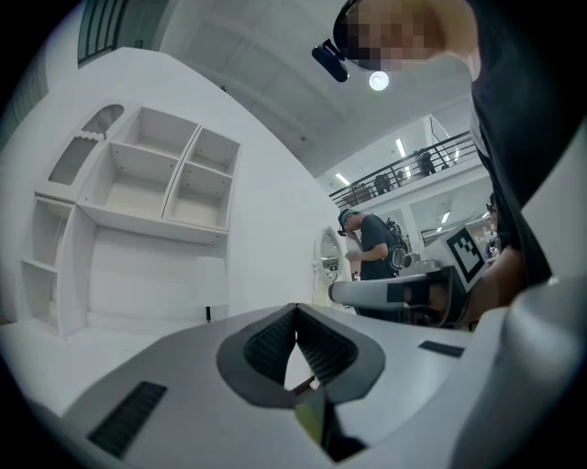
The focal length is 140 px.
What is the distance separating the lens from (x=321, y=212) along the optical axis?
171.9cm

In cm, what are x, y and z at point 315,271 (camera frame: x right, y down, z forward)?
(19.5, 37.4, 128.6)

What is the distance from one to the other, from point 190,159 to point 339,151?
5.53 metres

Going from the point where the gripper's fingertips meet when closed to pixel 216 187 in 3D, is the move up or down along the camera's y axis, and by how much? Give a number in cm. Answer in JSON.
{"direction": "up", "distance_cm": 32.1}

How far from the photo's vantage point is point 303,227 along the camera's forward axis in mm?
1371

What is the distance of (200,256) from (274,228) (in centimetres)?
59.1

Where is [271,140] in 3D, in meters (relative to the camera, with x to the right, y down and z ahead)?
(-0.274, -1.111, 1.470)

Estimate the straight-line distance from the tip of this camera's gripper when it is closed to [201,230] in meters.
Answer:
0.58

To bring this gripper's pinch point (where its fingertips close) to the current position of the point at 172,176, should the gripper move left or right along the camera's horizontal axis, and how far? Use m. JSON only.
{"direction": "left", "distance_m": 0.541}

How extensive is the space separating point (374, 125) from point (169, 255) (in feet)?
20.79

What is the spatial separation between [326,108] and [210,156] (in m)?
5.04

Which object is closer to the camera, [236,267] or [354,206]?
[236,267]

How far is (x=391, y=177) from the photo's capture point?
11.535 ft

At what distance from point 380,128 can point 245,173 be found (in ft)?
18.63

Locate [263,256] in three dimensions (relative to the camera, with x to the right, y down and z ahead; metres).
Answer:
(-0.222, 0.175, 0.967)

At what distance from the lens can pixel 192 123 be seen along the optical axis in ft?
1.84

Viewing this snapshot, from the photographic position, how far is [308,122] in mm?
4213

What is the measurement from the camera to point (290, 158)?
1.62 metres

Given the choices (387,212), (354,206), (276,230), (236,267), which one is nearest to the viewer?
(236,267)

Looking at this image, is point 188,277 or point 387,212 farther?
point 387,212

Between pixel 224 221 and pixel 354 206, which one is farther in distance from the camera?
pixel 354 206

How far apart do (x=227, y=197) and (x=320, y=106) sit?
17.135ft

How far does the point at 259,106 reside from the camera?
11.742 ft

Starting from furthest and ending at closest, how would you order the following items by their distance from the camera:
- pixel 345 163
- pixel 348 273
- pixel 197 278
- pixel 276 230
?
pixel 345 163 > pixel 348 273 > pixel 276 230 > pixel 197 278

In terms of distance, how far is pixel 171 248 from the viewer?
1.918 ft

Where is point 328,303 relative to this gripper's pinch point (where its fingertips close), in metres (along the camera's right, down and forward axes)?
(0.321, 0.634, 1.117)

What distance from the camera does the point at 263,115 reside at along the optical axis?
390.0cm
